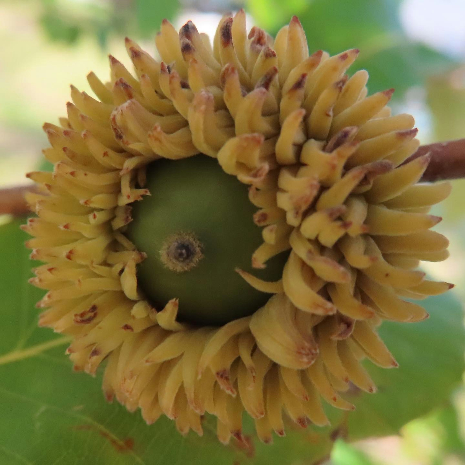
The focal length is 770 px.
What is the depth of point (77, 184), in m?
0.074
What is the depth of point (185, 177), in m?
0.072
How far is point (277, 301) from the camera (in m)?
0.071
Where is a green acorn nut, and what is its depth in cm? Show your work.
Pixel: (198, 242)
Edge pixels: (170, 161), (226, 321)
Size in pixels = √((226 - 170)² + (321 - 161)²) = 170 px
Actual size ≈ 1.6 cm
Depth = focal length × actual size / size in pixels = 770 × 1.6 / 170 = 7.2 cm
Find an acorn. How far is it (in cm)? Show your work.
Pixel: (232, 228)
Edge pixels: (170, 416), (300, 26)
Size in pixels = √((300 - 170)² + (416 - 26)²) = 411 px
Actual size ≈ 3.8 cm
Depth = focal length × actual size / size in pixels = 770 × 3.8 / 411 = 7.1 cm
